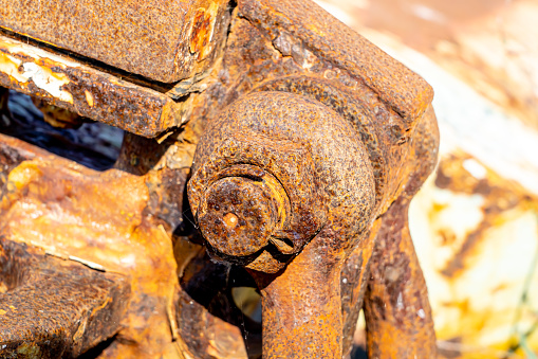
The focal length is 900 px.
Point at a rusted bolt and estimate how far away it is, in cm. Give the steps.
Pixel: (241, 214)
Edges: (205, 237), (281, 187)
Apparent size = √((281 - 205)² + (237 - 187)²) = 91 px
Actual size ≈ 5.0 cm
Distance = focal length × actual size / apparent size = 900 × 5.0 / 91 = 49.5 cm
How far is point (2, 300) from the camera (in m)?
0.568
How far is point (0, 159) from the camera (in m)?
0.673
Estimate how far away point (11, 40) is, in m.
0.583
